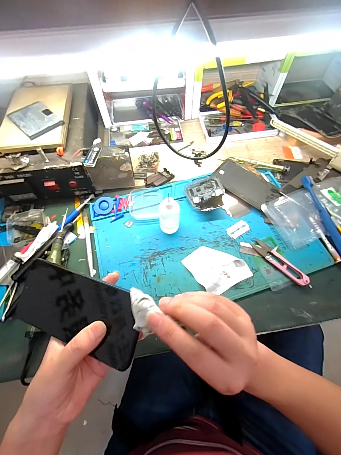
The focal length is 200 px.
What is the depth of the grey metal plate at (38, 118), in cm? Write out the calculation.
Endpoints: (6, 114), (63, 123)
Real span ≈ 10.3 cm
Span in pixels = sqrt((63 - 6)^2 + (123 - 114)^2) = 58 px
Depth = focal length * real span / span in pixels = 200 * 10.3 / 58 = 35.5 cm
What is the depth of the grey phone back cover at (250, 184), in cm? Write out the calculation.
Endpoints: (221, 163), (269, 201)
Real span ≈ 12.4 cm
Span in pixels = sqrt((269 - 221)^2 + (201 - 163)^2) = 61 px
Depth = focal length * real span / span in pixels = 200 * 12.4 / 61 = 40.7 cm
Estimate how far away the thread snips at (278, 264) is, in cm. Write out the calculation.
Endpoints: (254, 239), (311, 285)
Real span ≈ 12.0 cm
Span in pixels = sqrt((311 - 254)^2 + (285 - 239)^2) = 73 px
Depth = focal length * real span / span in pixels = 200 * 12.0 / 73 = 32.9 cm
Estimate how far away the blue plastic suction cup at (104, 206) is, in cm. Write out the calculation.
Endpoints: (92, 206), (113, 206)
Real span ≈ 4.0 cm
Span in pixels = 113 - 92 = 21 px
Depth = focal length * real span / span in pixels = 200 * 4.0 / 21 = 38.1 cm
